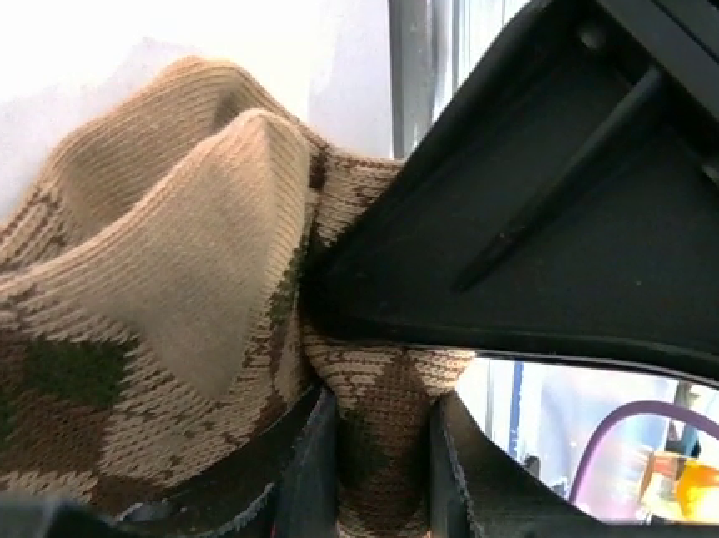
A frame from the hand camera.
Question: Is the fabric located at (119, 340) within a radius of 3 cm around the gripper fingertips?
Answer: Nope.

